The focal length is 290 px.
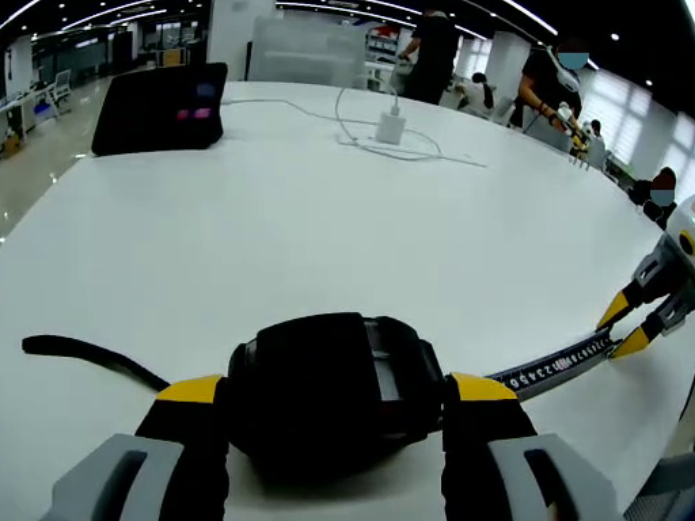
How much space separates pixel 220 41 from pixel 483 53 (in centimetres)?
527.9

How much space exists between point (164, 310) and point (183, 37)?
5.513m

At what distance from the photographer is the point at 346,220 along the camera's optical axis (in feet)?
0.927

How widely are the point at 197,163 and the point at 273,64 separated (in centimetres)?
78.1

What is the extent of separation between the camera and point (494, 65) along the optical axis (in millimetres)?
4427

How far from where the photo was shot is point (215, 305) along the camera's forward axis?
7.16 inches

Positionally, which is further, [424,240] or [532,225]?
[532,225]

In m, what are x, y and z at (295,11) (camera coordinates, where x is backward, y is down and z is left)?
(-4.329, -5.273, 1.100)

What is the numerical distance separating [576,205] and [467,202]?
1.300 ft

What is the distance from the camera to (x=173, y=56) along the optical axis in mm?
3352

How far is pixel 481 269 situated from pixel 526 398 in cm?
13.8

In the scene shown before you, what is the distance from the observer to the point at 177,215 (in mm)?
243

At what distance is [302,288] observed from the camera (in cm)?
20.9

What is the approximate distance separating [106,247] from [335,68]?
3.336 ft

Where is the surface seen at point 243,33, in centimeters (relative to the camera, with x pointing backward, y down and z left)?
(-305.9, -334.4, 153.7)

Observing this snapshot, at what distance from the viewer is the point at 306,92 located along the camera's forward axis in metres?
0.744

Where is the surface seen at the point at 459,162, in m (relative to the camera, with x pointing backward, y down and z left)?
(-0.494, -0.184, -0.213)

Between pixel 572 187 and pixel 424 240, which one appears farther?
pixel 572 187

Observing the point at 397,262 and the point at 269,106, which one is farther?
the point at 269,106

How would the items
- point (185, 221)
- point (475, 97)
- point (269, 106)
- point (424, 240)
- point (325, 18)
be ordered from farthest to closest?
point (325, 18), point (475, 97), point (269, 106), point (424, 240), point (185, 221)

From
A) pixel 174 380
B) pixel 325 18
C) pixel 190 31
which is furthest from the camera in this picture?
pixel 325 18

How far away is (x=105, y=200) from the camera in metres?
0.241

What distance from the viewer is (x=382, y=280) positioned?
230mm
